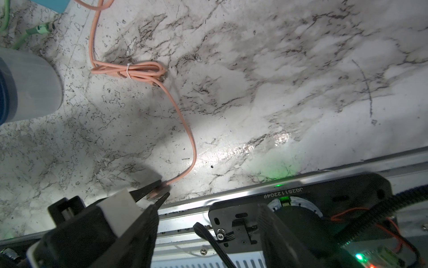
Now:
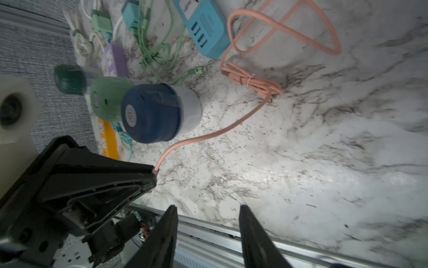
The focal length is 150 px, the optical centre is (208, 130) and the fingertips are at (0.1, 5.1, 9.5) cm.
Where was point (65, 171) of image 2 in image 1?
out of view
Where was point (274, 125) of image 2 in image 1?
[140, 85]
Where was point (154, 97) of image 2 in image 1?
out of view
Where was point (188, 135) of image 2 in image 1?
[54, 119]
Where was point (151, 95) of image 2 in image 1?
out of view
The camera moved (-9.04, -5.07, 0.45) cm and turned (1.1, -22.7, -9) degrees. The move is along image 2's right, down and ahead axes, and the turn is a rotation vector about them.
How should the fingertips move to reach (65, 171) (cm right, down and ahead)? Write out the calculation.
Same point in image 1: out of view, so can't triangulate
Estimated depth ≈ 13.7 cm
Right of the camera ≈ -13.1 cm
Down from the camera ≈ 3.5 cm
Offset = (right, down, depth) - fingertips = (-13.1, 3.5, 13.7) - (0.1, 5.1, 9.5) = (-13.2, -1.6, 4.2) cm
Between the fingers? no
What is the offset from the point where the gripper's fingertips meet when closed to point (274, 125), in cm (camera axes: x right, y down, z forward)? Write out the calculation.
Same point in image 1: (140, 85)
Lens distortion: small
Corrected for the turn = (140, 85) rotated by (-1.1, 22.7, 9) degrees = (210, 87)
Disparity in x = 210 - 274 = -64 px
Pixels from centre = 210 - 208 = 2 px
Depth = (focal length · move right - pixels from centre · move ahead) / disparity = (150 · (-9.04) - 2 · 0.45) / (-64) = (-1356 - 0.9) / (-64) = -1356.9 / (-64) = 21.2 cm
Right of the camera = (x - centre x) · depth / focal length = (274 - 208) · 21.2 / 150 = 9.3 cm
Down from the camera = (y - centre y) · depth / focal length = (125 - 130) · 21.2 / 150 = -0.7 cm
Offset = (right, down, depth) - fingertips = (9.3, -0.7, 21.2) - (0.1, 5.1, 9.5) = (9.2, -5.8, 11.7) cm
Between the fingers? no
